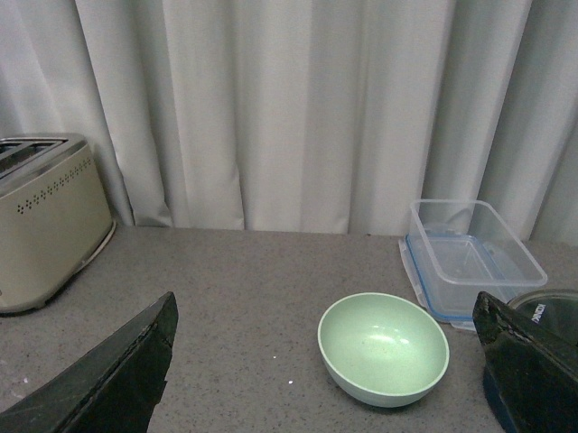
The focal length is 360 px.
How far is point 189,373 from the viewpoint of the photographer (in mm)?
406

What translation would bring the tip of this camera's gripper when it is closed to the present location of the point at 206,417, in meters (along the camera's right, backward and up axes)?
(-0.092, -0.261, -0.177)

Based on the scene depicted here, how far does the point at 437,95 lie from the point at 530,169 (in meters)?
0.206

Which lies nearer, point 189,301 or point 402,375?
point 402,375

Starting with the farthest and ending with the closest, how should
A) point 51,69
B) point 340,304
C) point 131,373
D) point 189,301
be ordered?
point 51,69, point 189,301, point 340,304, point 131,373

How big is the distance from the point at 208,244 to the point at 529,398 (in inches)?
23.06

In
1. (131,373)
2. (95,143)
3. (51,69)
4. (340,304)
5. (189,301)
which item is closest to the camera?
(131,373)

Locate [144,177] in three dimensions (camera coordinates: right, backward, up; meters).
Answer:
(-0.253, -0.628, 0.076)

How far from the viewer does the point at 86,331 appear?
1.524ft

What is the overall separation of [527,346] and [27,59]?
0.722 metres

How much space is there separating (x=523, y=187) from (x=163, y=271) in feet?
2.007

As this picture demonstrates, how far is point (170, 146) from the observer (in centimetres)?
62.4

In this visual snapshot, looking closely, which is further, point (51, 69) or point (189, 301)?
point (51, 69)

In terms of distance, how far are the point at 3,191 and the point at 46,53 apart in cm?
24.2

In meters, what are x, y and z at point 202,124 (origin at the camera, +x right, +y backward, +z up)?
(-0.139, -0.573, 0.153)

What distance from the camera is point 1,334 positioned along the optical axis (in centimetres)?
46.2

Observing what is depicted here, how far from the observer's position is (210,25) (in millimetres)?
502

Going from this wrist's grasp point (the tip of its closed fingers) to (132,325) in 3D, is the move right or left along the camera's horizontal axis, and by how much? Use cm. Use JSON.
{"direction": "left", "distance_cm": 4.4}

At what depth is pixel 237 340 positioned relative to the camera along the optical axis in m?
0.447

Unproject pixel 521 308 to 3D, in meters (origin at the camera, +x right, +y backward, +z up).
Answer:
(0.248, -0.381, -0.094)

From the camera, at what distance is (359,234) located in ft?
2.221

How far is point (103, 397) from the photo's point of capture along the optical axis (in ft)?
0.220

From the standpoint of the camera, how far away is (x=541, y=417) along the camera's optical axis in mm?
77

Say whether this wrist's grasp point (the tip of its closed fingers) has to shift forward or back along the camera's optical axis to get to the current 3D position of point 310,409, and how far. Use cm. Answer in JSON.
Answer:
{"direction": "forward", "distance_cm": 26.8}

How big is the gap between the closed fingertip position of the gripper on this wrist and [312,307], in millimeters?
408

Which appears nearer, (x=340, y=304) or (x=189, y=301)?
(x=340, y=304)

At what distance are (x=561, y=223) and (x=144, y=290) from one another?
706mm
